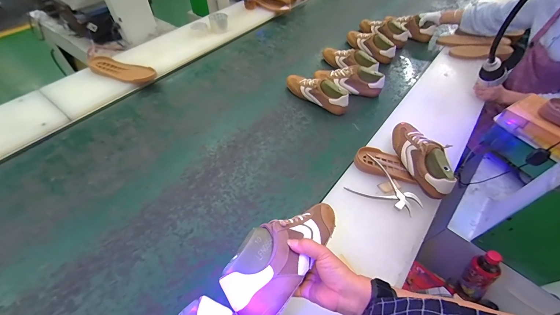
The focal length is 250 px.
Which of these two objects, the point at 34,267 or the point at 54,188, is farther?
the point at 54,188

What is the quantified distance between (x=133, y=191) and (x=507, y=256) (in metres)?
1.029

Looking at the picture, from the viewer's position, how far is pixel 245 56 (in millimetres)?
1244

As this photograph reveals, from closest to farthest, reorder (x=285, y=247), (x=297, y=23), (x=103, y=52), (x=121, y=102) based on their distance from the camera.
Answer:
1. (x=285, y=247)
2. (x=121, y=102)
3. (x=103, y=52)
4. (x=297, y=23)

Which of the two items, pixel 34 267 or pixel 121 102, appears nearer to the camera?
pixel 34 267

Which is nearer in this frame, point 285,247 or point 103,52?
point 285,247

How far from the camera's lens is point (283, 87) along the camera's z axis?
1.080m

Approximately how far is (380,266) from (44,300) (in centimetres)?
75.3

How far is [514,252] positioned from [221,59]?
1243 mm

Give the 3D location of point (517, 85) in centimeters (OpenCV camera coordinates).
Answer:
(99.8, -30.3, 107.0)

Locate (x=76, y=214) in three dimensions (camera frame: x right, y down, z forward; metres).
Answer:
(-0.557, 0.155, 0.696)

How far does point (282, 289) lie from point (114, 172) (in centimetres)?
68.6

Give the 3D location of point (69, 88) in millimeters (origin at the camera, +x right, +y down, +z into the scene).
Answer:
(-789, -258, 954)

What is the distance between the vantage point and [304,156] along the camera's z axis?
847 millimetres

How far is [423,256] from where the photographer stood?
0.825 metres

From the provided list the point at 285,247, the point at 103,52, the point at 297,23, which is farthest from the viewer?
the point at 297,23

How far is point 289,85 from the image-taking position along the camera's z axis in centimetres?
104.8

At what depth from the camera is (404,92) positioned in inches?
41.50

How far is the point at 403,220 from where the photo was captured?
64.1 cm

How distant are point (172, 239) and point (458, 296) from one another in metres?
0.831

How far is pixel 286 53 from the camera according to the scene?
1269mm

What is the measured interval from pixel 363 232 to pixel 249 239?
0.358 m

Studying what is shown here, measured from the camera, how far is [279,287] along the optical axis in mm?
343
